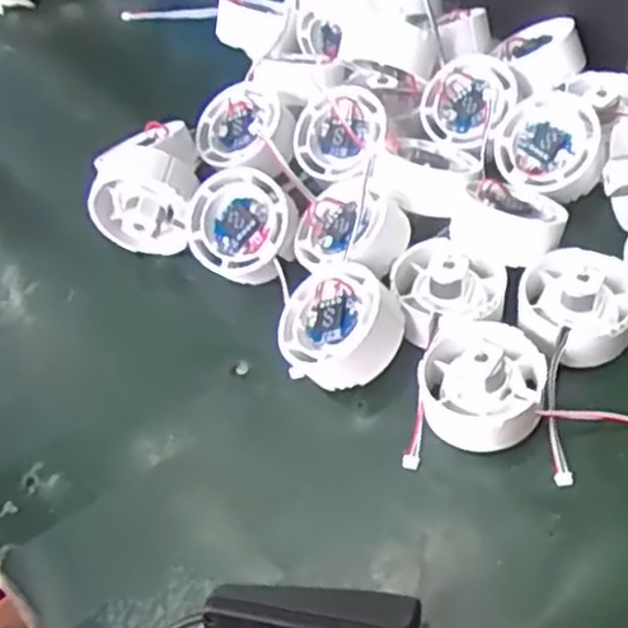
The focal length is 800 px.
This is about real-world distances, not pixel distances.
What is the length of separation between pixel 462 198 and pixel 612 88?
0.393 ft

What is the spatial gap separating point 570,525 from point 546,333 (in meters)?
0.094

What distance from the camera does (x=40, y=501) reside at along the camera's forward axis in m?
0.365

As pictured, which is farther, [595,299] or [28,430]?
[28,430]

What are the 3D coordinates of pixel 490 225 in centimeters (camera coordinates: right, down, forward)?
(8.6, -4.3, 39.4)

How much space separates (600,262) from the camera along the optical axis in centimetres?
37.7

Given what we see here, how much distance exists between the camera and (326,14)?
50.2 cm

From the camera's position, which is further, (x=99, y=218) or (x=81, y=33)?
(x=81, y=33)

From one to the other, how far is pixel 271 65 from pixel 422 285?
19.1 centimetres

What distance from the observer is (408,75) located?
1.534ft

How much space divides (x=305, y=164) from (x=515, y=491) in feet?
0.727

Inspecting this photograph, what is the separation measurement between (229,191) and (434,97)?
13.1 cm

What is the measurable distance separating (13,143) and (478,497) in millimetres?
403

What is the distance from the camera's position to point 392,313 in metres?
0.358

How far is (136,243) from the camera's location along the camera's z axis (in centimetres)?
46.7

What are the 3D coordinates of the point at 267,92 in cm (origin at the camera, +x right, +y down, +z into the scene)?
(-2.5, -12.4, 47.3)

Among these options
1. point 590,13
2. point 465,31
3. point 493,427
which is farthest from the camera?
point 590,13

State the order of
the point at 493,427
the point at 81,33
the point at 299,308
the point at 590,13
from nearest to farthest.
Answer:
1. the point at 493,427
2. the point at 299,308
3. the point at 590,13
4. the point at 81,33

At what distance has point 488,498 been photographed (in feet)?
1.085

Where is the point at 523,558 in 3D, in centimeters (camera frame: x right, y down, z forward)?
(8.4, 9.8, 31.1)

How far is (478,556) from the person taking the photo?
0.314m

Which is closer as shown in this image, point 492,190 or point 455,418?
point 455,418

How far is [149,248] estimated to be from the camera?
47.2 centimetres
